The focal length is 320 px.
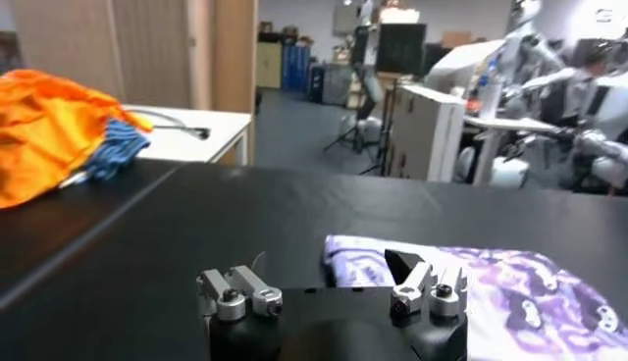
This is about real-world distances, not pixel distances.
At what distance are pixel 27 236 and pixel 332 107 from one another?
229.68 inches

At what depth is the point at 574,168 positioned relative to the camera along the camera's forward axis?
1996mm

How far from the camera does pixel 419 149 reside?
1532mm

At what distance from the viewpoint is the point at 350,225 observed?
0.52 metres

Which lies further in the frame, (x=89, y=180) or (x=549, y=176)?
(x=549, y=176)

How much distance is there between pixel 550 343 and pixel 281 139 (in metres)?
3.60

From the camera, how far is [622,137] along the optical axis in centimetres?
165.5

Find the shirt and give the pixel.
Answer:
[510,293]

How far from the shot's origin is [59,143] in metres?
0.57

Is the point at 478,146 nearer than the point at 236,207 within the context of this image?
No

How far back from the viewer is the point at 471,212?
58.8cm

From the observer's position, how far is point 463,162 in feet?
9.77

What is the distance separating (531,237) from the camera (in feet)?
1.70

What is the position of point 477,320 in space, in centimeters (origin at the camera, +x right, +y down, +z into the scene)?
(15.6, 12.8, 30.7)

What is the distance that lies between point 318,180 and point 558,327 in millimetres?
451

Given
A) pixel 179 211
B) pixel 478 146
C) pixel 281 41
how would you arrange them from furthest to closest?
pixel 281 41 → pixel 478 146 → pixel 179 211

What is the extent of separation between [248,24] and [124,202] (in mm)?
1661

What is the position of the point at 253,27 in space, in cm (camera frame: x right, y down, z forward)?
(-34.6, -90.5, 185.1)
